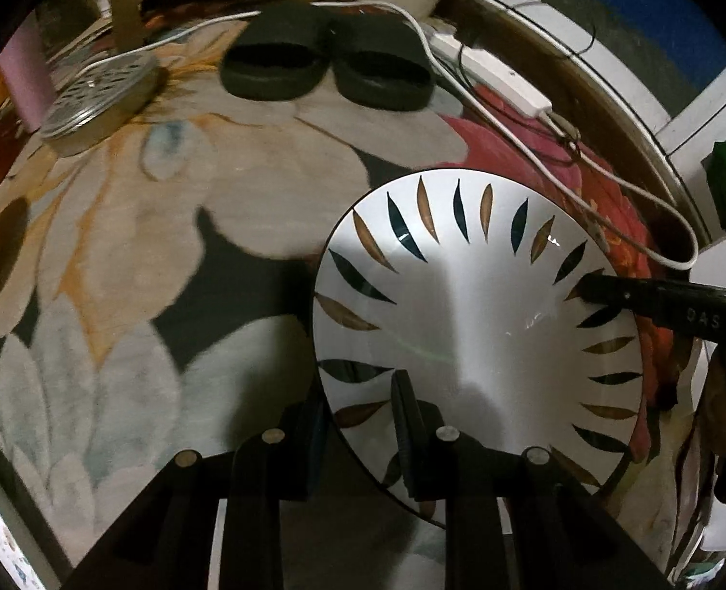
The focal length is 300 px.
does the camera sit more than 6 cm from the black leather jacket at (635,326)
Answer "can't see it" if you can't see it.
can't see it
Find the large flower-patterned rug. Give the pixel, then the depth in cm. Answer "can't see it" if you can't see it.
(140,234), 14.0 cm
